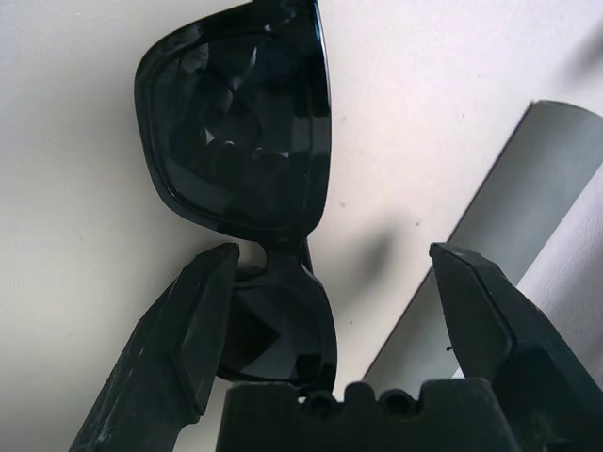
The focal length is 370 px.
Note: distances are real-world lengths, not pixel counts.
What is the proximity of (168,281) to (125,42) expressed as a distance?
7.5 cm

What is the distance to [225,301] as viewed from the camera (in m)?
0.110

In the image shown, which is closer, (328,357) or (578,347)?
(328,357)

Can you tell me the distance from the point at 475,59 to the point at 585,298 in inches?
5.41

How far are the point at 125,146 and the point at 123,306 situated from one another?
5.7cm

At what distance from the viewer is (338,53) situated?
0.377 ft

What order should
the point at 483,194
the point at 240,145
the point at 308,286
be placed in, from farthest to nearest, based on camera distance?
the point at 483,194, the point at 308,286, the point at 240,145

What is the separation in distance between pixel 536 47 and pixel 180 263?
15.3 centimetres

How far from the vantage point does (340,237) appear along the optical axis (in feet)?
0.482

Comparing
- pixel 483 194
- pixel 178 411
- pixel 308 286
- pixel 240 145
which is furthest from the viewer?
pixel 483 194

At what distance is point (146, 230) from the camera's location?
11.9 centimetres

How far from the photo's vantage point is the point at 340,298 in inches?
6.37

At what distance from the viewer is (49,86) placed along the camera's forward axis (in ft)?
0.308

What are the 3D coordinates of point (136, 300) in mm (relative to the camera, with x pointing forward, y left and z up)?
(129, 56, -27)

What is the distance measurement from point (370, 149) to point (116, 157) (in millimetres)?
83

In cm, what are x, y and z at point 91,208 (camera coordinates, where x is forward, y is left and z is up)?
(11.1, 6.1, 0.4)

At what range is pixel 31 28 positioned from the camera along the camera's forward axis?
0.088m

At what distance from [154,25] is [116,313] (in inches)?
3.65

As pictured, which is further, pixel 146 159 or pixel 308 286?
pixel 308 286

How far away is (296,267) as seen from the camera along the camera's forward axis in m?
0.125

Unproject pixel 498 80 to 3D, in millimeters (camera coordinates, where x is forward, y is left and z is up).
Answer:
(139, -76, 54)

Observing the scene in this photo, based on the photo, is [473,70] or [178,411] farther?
[473,70]

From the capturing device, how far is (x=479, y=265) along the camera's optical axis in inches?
3.97
